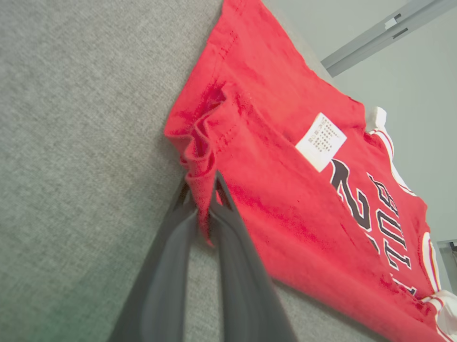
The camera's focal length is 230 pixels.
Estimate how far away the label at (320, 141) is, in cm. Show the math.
True size ≈ 2.9 cm
Endpoints: (307, 159), (334, 124)
Size in the image = √((334 - 307)² + (159 - 124)²) = 44 px
Depth = focal length · true size / size in the image = 230 · 2.9 / 44 = 15.2 cm
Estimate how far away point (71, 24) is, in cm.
10.3
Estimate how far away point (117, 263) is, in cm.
9.1
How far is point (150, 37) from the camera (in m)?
0.127
